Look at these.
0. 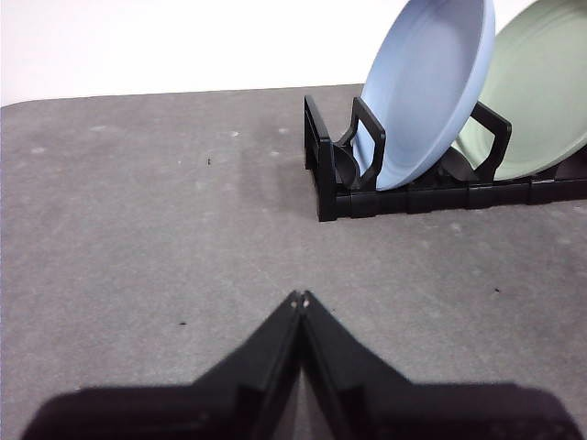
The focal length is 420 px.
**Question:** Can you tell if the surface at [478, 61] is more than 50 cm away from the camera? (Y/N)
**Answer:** N.

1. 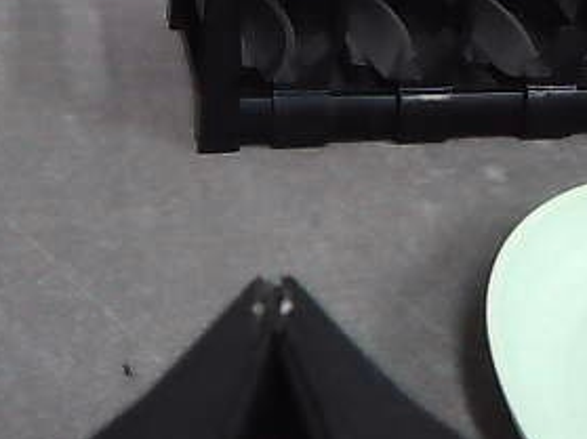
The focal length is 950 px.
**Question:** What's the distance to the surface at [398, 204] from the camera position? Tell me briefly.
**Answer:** It's about 35.8 cm away.

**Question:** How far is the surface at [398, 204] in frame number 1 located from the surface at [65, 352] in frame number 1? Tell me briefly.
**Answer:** Straight line: 13.7 cm.

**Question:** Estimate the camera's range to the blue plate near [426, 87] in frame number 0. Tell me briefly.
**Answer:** The blue plate near [426, 87] in frame number 0 sits about 38.2 cm away.

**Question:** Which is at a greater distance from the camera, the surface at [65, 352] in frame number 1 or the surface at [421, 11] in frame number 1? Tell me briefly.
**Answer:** It's the surface at [421, 11] in frame number 1.

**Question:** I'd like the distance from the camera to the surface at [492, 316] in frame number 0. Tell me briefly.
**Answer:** It's roughly 27.3 cm from the lens.

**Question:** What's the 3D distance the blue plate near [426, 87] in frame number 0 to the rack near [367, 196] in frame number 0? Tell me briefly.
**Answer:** ~11.6 cm

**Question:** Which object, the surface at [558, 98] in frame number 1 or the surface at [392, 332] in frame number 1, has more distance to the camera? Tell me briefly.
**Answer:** The surface at [558, 98] in frame number 1 lies farther out.

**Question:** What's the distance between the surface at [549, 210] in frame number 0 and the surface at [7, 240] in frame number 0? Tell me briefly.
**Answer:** Estimated: 47.5 cm.

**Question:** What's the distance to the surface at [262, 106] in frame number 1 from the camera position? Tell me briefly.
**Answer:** Roughly 37.1 cm.

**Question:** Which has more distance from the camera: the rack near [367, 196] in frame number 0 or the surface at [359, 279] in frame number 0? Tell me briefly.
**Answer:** The rack near [367, 196] in frame number 0 lies farther out.

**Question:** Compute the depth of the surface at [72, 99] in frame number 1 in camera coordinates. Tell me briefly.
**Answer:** Estimated at 38.9 cm.

